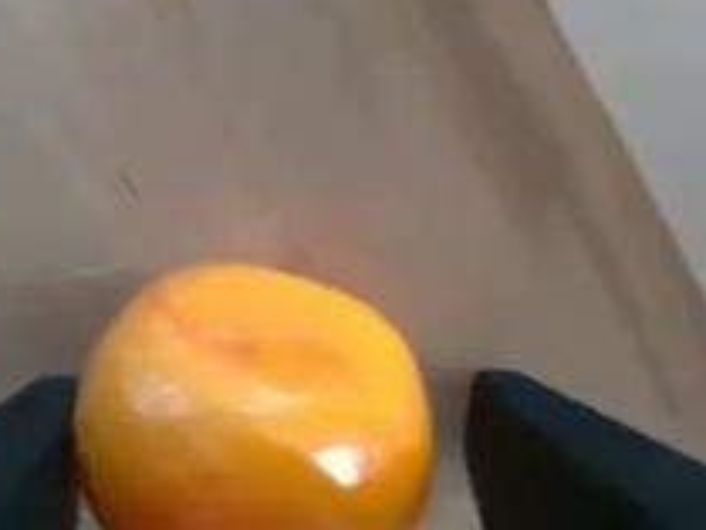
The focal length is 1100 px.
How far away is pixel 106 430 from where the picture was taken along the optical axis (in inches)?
3.57

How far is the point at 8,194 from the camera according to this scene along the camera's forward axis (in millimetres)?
104

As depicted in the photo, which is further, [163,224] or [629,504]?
[163,224]

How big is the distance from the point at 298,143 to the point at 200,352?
0.079 ft

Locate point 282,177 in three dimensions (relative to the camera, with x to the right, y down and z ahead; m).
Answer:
(-0.007, -0.008, 0.105)

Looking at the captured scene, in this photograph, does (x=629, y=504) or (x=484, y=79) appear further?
(x=484, y=79)

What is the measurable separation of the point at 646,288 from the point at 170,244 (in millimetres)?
46

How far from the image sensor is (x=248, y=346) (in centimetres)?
9.1

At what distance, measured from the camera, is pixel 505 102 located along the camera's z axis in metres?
0.104

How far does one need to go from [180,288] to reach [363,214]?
20 mm

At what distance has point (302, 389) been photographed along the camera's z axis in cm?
9.0

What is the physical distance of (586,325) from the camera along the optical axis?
110 mm

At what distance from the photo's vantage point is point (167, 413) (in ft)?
0.292

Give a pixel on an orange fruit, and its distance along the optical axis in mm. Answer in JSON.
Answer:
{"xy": [255, 437], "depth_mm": 88}

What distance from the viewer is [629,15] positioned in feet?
0.335

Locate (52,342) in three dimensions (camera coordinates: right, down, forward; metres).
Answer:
(-0.031, 0.008, 0.108)

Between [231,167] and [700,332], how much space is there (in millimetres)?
48
